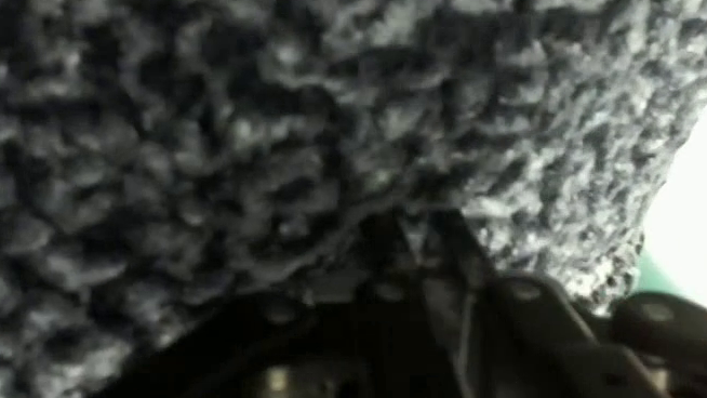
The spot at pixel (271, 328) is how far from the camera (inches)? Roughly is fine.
5
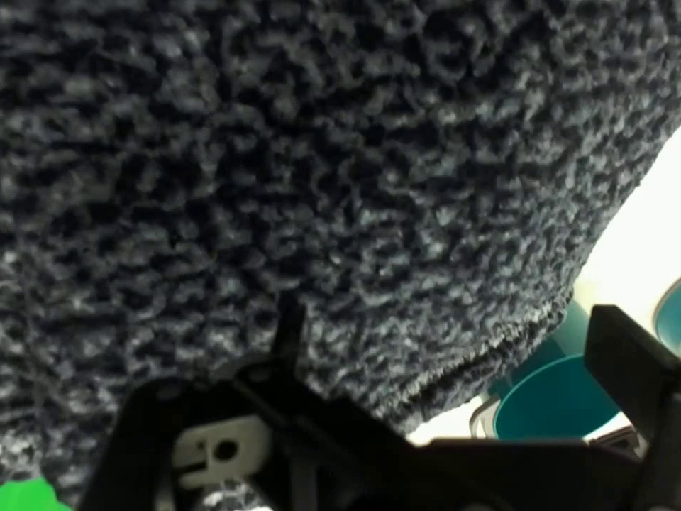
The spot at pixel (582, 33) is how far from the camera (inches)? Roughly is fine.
6
